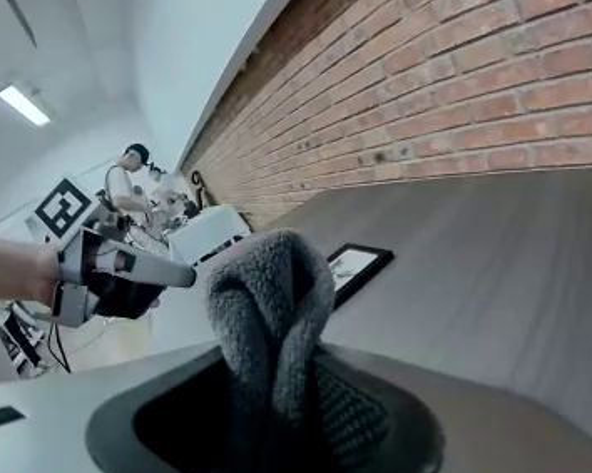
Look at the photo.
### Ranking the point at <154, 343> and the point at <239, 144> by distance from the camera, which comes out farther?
point at <239, 144>

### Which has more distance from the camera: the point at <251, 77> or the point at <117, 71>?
point at <117, 71>

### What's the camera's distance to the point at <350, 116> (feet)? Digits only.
2.6

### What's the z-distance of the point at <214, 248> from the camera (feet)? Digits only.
7.0

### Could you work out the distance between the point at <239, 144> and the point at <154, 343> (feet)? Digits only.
4.6

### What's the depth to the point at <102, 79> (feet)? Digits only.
8.6

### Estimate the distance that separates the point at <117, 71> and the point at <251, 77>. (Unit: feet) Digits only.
10.3

